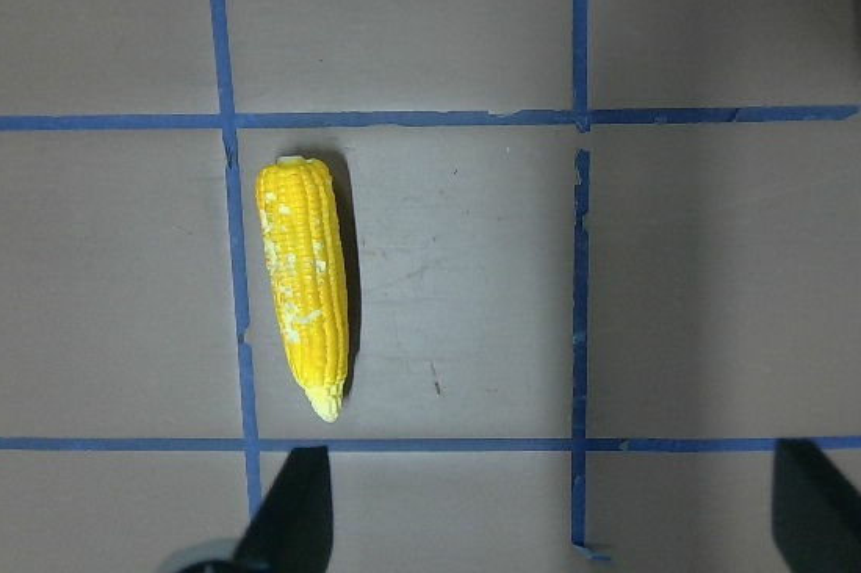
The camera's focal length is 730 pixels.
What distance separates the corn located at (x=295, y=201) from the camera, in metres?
0.454 m
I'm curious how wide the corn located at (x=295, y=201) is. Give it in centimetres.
4.6 cm
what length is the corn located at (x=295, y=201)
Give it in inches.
7.2 in
